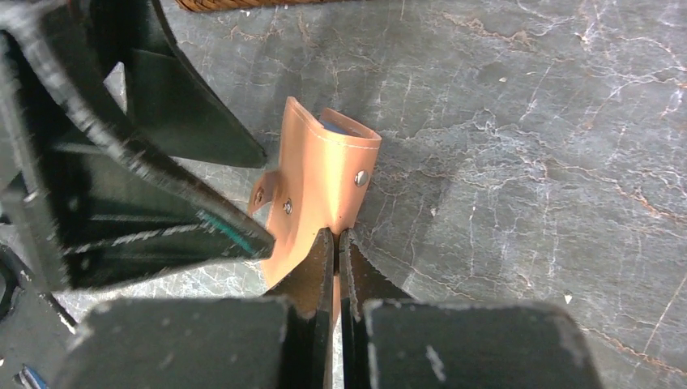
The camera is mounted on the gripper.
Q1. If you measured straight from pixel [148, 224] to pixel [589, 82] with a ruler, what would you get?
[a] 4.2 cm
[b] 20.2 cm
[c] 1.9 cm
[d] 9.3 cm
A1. b

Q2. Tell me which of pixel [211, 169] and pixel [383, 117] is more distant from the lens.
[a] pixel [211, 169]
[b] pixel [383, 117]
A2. a

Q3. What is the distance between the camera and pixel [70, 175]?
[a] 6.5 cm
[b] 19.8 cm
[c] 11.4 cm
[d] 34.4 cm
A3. c

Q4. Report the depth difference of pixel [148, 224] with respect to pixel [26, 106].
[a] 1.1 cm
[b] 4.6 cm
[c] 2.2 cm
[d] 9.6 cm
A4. b

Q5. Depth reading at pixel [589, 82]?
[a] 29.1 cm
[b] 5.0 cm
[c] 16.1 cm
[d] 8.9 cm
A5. c

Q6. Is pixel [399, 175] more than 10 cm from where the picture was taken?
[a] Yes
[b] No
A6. a

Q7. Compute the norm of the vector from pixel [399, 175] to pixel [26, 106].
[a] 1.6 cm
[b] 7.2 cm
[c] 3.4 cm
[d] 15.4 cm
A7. d

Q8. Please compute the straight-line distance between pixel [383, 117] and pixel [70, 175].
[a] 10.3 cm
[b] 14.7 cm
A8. b

